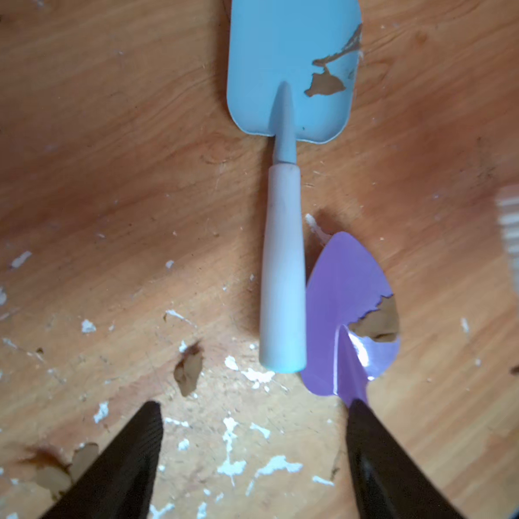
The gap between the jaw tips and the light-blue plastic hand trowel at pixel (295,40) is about 16.7 cm.
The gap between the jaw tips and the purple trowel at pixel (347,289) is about 10.3 cm.
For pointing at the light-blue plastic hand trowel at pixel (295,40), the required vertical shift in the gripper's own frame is up.
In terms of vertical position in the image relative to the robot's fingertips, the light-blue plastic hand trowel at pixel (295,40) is further up.
